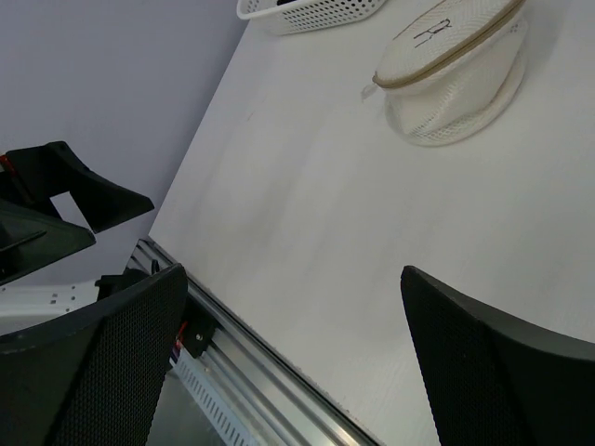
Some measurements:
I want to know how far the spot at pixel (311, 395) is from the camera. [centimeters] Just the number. 41.8
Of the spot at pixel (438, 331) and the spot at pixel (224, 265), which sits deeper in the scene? spot at pixel (224, 265)
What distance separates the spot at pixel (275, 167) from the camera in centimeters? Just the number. 60.3
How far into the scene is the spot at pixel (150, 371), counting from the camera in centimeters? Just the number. 10.9
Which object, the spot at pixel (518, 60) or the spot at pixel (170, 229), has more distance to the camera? spot at pixel (170, 229)
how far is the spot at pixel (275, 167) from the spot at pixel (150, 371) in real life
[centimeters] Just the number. 51.2
